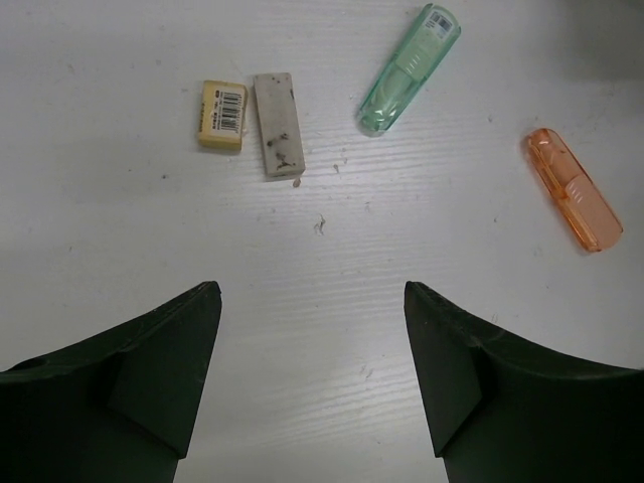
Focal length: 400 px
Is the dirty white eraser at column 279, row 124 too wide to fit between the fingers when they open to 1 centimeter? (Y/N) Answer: Y.
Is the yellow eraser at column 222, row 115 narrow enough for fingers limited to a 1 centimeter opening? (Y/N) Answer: N.
